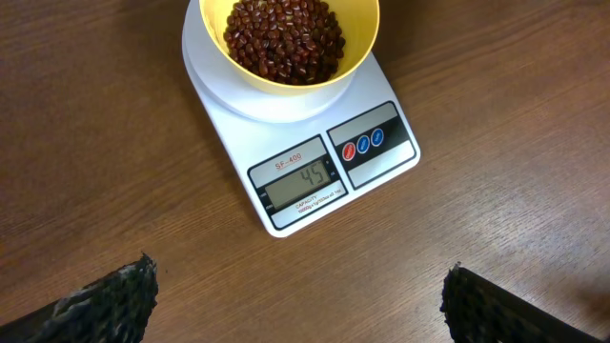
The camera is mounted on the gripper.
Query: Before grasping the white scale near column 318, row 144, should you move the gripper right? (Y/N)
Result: Y.
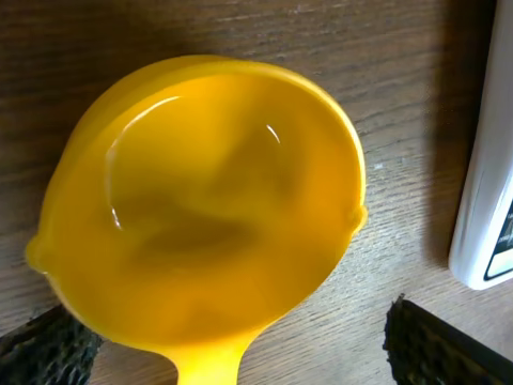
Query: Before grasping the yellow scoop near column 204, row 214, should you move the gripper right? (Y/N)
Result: N.
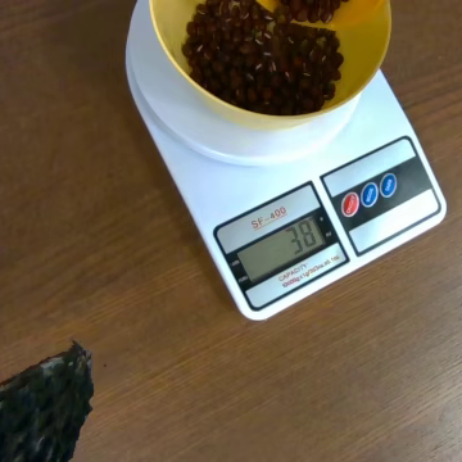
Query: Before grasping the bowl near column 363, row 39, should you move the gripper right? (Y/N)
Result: Y.
